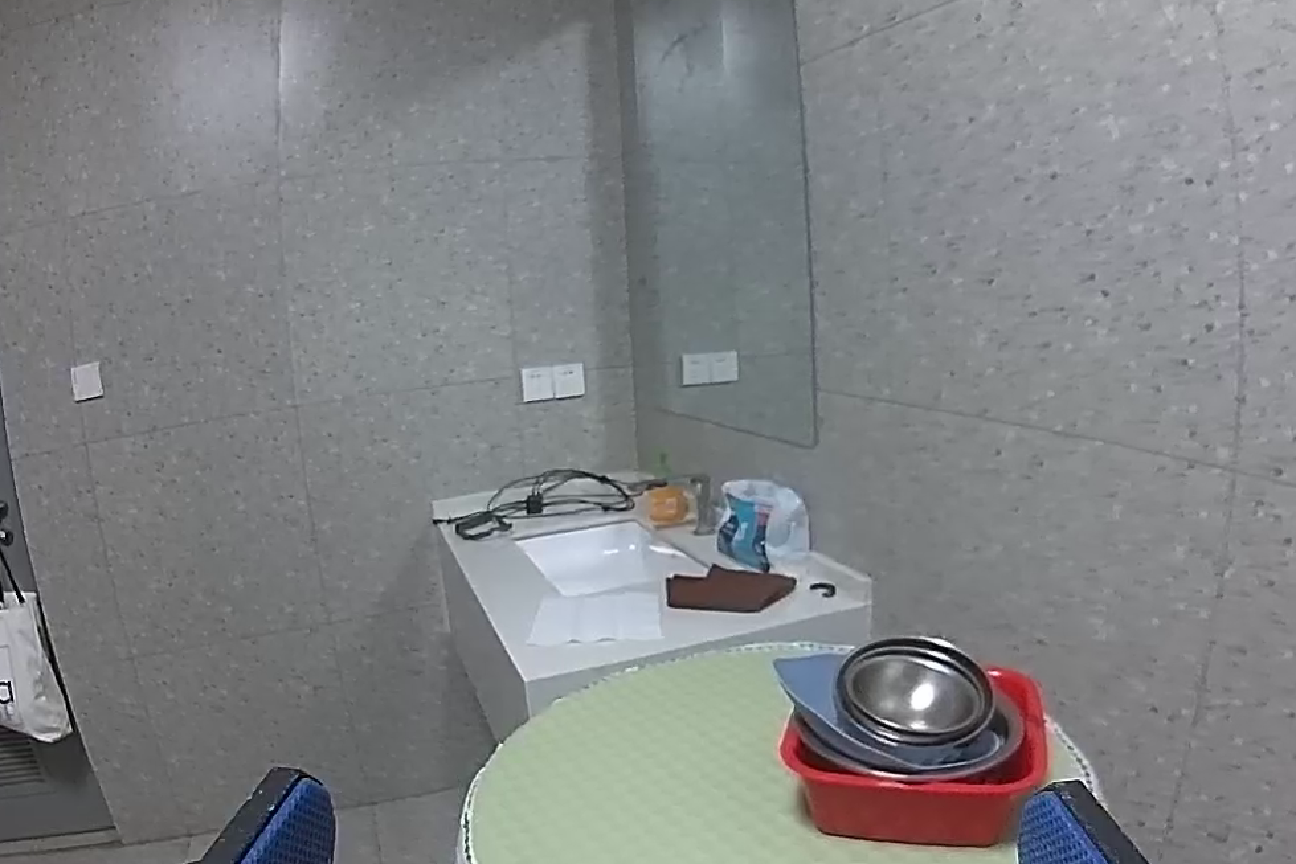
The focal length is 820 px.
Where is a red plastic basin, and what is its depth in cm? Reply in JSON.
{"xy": [916, 782], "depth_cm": 59.0}
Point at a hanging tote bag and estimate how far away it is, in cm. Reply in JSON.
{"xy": [15, 672], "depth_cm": 158.0}
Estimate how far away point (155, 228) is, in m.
1.613
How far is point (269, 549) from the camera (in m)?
1.926
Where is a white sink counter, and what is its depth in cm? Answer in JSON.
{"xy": [614, 585], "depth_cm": 150.4}
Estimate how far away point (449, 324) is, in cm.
197.2
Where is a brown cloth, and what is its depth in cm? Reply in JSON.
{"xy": [724, 596], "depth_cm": 136.6}
